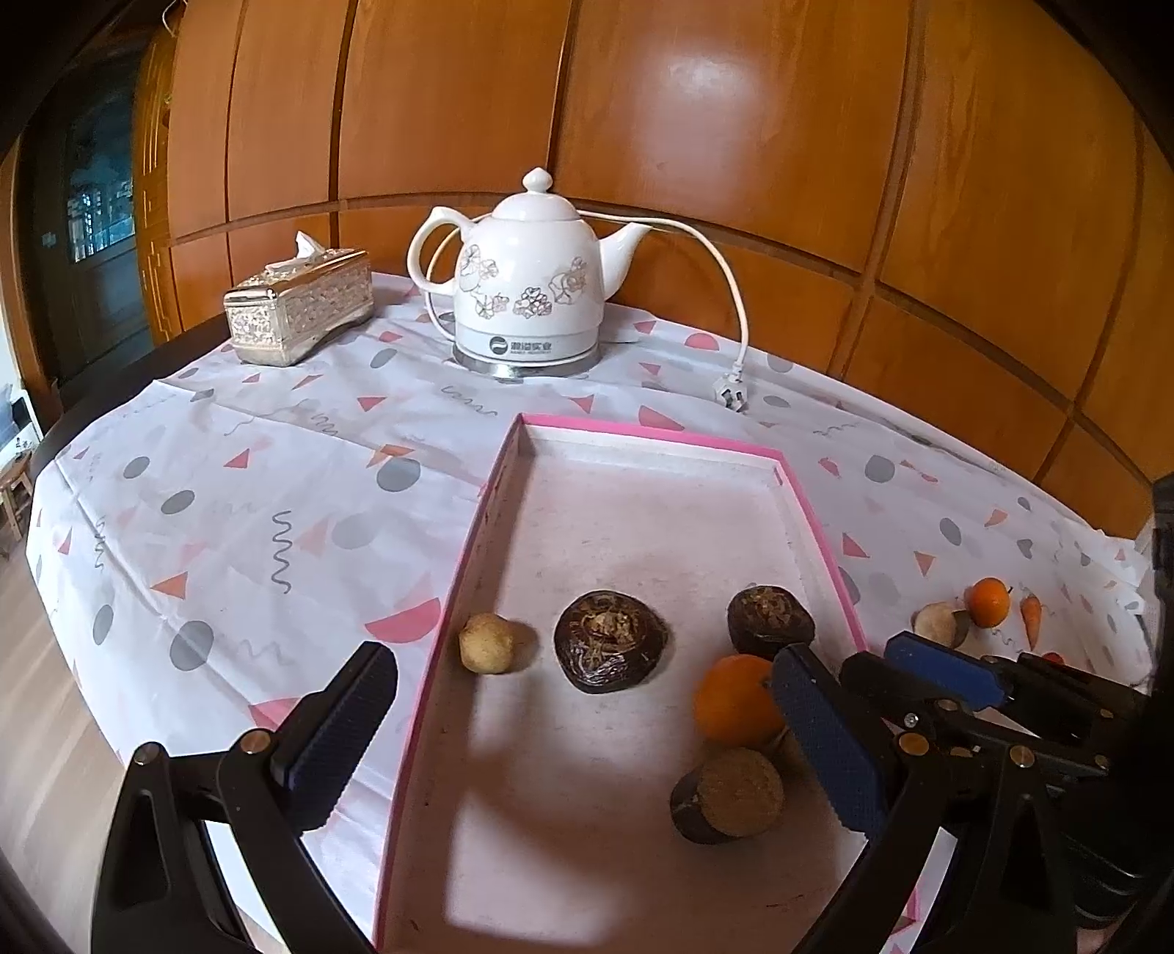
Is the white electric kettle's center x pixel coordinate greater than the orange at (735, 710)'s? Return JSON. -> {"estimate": "no"}
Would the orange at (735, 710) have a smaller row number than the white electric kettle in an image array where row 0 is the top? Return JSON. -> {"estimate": "no"}
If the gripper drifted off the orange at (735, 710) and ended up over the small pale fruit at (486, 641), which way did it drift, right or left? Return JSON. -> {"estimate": "left"}
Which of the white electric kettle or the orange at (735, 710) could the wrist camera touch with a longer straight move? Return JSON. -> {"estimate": "the white electric kettle"}
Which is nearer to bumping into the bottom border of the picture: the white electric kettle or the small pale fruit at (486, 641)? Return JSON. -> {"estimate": "the small pale fruit"}
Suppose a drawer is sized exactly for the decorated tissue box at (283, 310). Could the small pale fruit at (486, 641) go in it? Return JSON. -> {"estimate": "yes"}
